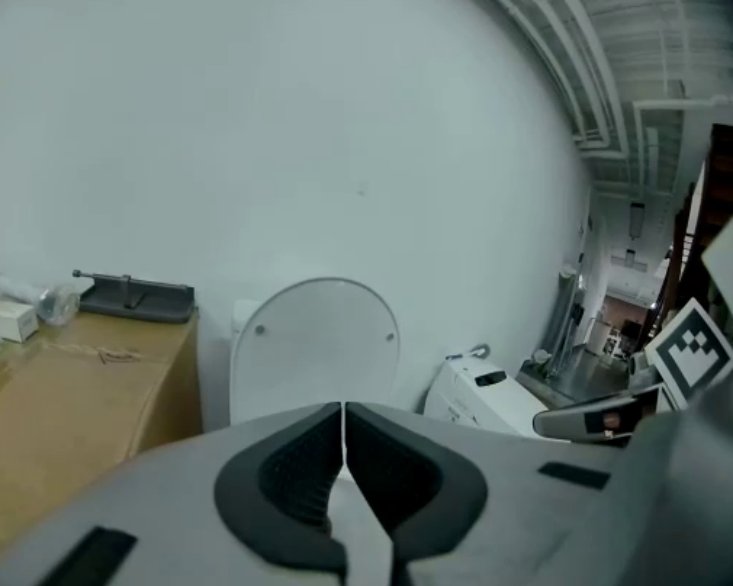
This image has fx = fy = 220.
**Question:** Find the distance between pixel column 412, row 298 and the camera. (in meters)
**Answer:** 0.809 meters

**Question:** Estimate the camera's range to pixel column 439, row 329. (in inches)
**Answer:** 37.0 inches

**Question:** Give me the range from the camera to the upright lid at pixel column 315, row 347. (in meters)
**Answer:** 0.404 meters

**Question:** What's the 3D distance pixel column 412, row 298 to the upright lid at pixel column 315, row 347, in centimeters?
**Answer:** 49.4 centimeters

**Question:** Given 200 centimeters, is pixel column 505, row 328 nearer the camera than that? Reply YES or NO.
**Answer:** YES

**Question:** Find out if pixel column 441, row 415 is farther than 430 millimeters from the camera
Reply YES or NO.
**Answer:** YES

